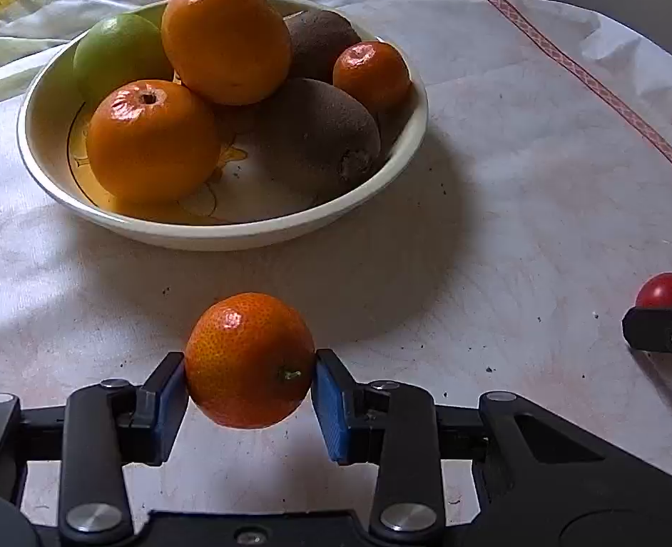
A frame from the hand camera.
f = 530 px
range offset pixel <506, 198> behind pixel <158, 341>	66 mm
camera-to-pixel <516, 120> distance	302 mm
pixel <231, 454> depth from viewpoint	173 mm
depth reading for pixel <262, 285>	215 mm
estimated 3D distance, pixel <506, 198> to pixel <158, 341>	181 mm
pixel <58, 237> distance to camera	217 mm
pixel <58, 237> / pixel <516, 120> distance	262 mm
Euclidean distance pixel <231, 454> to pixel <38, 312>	100 mm
